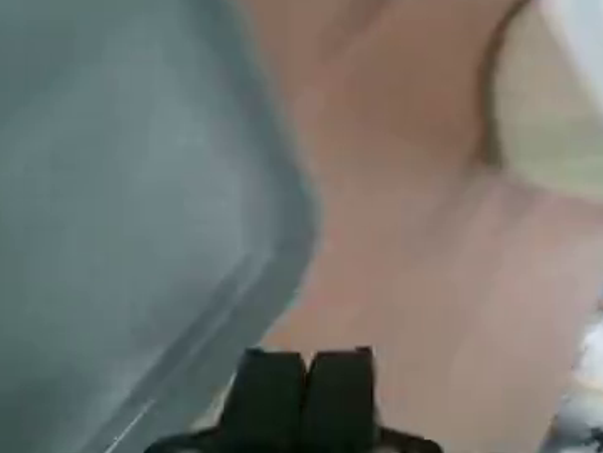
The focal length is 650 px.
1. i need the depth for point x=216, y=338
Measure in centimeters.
24.9 cm
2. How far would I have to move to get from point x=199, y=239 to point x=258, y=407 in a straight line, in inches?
4.8 in
